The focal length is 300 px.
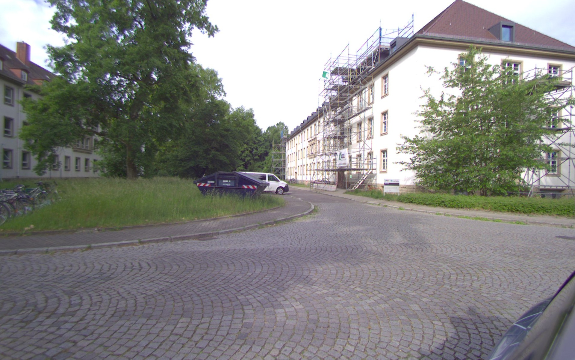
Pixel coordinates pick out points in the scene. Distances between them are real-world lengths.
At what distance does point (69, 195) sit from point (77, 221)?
1.18 meters

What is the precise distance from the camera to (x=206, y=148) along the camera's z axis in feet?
145

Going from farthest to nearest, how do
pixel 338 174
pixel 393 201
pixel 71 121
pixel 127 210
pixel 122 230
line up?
pixel 338 174 → pixel 71 121 → pixel 393 201 → pixel 127 210 → pixel 122 230

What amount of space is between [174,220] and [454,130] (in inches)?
705

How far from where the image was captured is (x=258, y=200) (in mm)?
13731

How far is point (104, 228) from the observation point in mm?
8305

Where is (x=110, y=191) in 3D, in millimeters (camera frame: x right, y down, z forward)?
(-5647, 474, 9686)

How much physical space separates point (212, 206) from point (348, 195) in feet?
53.1

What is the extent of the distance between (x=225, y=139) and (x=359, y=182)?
22.7 meters

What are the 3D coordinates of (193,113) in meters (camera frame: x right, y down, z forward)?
(-12.81, -8.68, 42.40)

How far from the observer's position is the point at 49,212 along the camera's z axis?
8511 mm

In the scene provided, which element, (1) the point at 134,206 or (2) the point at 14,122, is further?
(2) the point at 14,122

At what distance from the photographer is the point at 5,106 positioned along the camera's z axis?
110ft

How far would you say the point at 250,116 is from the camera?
5662 cm

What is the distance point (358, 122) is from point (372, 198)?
1460 cm

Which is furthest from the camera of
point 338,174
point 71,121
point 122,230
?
point 338,174

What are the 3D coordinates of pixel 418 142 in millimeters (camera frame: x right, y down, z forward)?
(8866, -2129, 19587)

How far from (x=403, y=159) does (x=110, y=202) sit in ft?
72.2

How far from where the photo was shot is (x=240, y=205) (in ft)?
41.5

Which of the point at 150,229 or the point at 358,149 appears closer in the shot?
the point at 150,229

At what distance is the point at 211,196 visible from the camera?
41.8 ft

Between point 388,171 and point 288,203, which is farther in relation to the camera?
point 388,171

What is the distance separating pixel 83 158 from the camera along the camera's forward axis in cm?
5056
